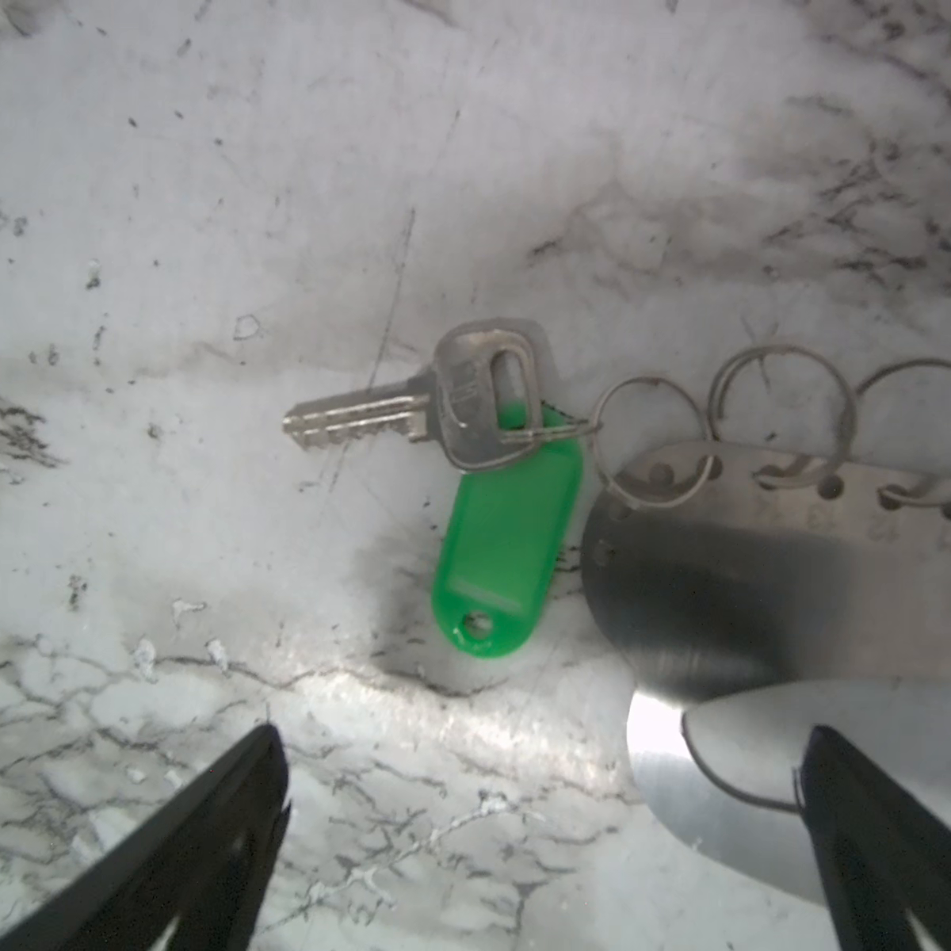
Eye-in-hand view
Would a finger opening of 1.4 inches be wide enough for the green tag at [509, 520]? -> Yes.
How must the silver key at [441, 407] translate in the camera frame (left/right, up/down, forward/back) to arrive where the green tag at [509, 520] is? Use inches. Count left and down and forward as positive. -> [-0.5, 0.8, 0.0]
